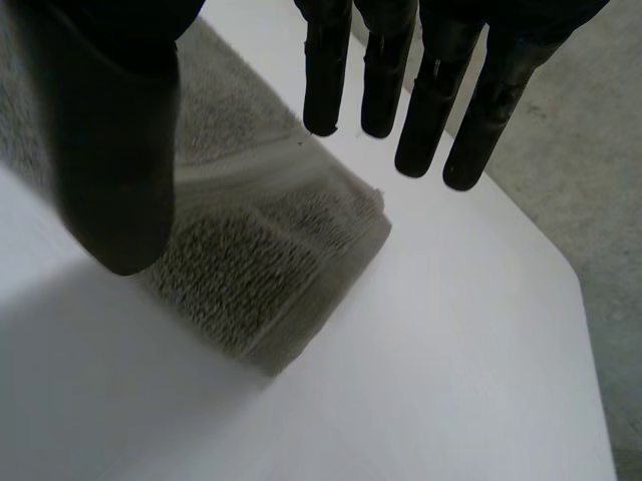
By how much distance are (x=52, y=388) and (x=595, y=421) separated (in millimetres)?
428

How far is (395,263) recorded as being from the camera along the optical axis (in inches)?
11.36

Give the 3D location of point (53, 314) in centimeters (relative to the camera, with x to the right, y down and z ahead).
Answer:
(-9.3, 2.7, 13.8)

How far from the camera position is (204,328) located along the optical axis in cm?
17.0

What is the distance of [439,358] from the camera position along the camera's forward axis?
0.850ft

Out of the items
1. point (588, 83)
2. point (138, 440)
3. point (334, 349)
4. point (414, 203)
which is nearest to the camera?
point (138, 440)

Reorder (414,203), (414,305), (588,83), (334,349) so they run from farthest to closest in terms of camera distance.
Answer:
(588,83), (414,203), (414,305), (334,349)

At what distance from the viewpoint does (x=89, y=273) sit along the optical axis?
0.154 m

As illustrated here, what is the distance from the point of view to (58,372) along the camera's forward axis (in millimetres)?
130

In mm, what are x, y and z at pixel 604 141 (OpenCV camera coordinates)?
(398, -133, 542)

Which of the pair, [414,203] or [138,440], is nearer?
[138,440]

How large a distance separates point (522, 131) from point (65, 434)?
0.638 meters

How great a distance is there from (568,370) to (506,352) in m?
0.116

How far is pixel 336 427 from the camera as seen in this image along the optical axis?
180mm

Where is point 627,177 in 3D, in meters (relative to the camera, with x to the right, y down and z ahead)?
(0.434, -0.083, 0.548)

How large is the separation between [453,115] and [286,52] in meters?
0.315

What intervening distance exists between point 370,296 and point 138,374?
5.75 inches

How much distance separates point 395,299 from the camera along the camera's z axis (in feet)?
0.868

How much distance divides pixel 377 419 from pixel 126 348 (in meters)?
0.124

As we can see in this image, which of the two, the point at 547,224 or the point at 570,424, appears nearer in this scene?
the point at 570,424

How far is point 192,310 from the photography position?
17.1 cm

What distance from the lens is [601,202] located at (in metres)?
0.574
